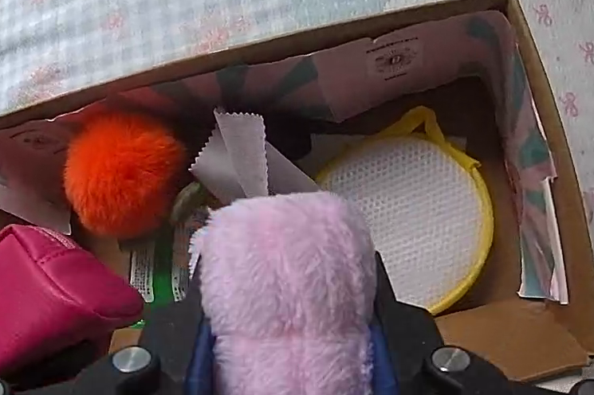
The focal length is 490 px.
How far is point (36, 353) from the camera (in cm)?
14.4
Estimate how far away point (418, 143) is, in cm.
26.7
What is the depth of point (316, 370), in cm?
8.7
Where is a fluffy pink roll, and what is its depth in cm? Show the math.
Location: (286, 266)
Endpoints: (210, 326), (369, 319)
Size in pixels = √((369 − 210)² + (326 − 319)²) = 159 px
Real size ≈ 3.2 cm
Distance from the camera = focal length × real size / size in pixels = 490 × 3.2 / 159 = 9.9 cm
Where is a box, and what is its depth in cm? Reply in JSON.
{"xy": [525, 338], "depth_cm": 19.5}
